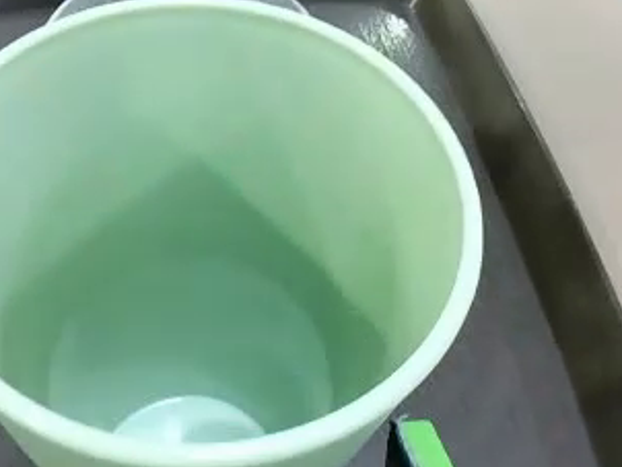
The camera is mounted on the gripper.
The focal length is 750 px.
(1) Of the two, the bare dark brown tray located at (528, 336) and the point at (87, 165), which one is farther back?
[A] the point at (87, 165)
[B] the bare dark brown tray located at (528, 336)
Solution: B
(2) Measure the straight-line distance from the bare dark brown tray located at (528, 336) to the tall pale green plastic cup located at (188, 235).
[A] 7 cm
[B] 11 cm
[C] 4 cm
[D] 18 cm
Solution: D
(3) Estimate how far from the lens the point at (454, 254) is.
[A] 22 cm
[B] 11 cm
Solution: B
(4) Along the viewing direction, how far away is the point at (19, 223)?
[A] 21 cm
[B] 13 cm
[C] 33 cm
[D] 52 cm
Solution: B
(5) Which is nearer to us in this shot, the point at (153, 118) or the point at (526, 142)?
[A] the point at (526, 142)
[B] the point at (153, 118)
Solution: B
